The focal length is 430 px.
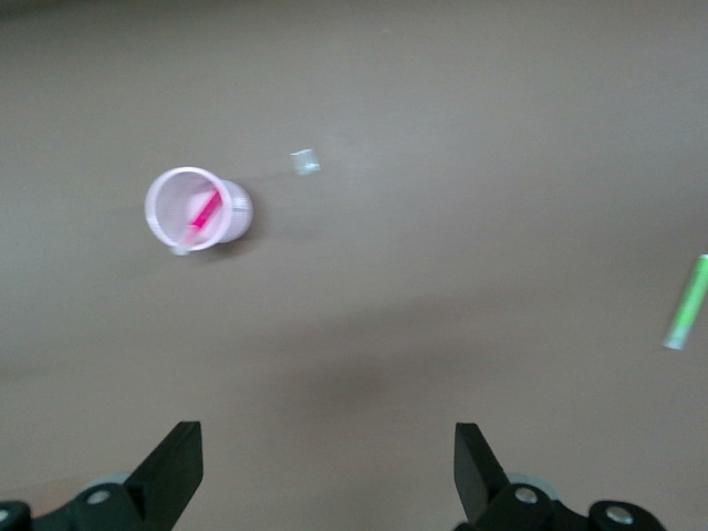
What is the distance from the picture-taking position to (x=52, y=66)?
536 mm

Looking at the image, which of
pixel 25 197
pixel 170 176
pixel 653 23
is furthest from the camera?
pixel 25 197

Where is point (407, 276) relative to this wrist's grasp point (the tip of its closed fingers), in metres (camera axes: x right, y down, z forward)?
(0.076, -0.055, 0.398)

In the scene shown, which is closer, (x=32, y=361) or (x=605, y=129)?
(x=605, y=129)

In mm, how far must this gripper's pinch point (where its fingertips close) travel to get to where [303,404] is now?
441

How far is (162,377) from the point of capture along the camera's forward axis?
582 millimetres

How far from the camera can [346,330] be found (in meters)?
0.571

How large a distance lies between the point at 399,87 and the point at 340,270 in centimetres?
24.2

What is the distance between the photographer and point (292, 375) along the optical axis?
0.579 meters

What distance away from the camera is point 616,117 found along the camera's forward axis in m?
0.535

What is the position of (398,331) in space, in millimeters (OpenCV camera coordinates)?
(55, 81, 571)

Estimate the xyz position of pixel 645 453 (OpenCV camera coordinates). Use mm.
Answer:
(398, 252, 586)

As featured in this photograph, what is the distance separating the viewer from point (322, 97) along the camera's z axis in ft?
1.762

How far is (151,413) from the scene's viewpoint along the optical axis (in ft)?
1.931

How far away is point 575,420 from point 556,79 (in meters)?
0.451

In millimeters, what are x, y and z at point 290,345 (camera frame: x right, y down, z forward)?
(-90, 101, 575)

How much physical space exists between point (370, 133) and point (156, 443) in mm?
512

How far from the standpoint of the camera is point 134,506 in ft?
0.334

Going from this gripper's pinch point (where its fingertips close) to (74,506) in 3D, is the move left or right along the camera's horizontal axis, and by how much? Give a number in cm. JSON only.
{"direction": "left", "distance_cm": 5.7}

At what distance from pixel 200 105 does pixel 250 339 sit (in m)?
0.308

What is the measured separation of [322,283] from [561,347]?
0.330 meters

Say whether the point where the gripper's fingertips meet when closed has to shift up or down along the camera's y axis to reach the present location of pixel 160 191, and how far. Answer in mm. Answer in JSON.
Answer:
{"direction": "up", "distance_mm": 148}

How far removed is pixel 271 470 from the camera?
0.596 m

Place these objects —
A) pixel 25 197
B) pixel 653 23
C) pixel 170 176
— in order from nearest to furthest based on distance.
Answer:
pixel 170 176
pixel 653 23
pixel 25 197

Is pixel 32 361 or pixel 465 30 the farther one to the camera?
pixel 32 361

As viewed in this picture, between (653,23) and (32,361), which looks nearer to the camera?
(653,23)

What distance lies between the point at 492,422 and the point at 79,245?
60.4 cm
